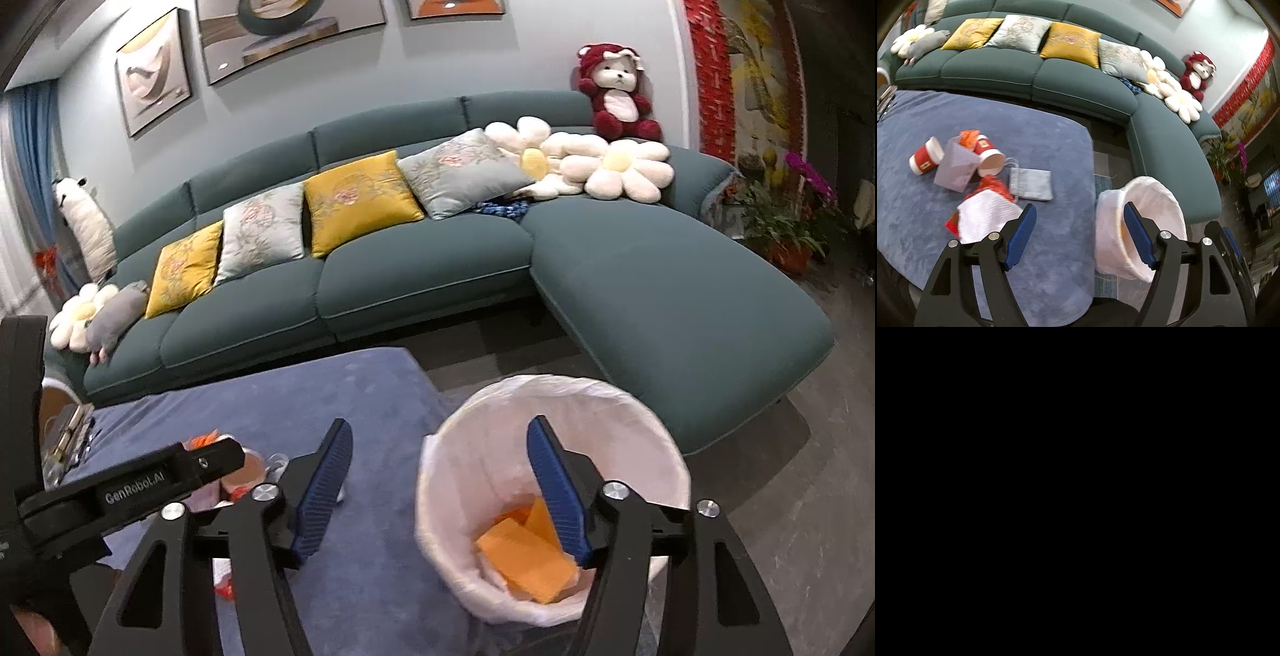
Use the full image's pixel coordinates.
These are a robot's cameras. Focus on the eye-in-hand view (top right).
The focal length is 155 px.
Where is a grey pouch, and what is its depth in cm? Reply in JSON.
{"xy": [1031, 183], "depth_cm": 33.9}
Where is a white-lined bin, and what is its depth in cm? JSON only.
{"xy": [1148, 201], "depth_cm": 41.1}
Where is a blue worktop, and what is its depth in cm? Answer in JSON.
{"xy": [1028, 141], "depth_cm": 41.2}
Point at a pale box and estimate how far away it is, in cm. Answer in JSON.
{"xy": [955, 167], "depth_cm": 22.7}
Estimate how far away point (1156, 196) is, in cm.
38.9
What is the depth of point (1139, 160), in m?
0.816
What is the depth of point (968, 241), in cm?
17.4
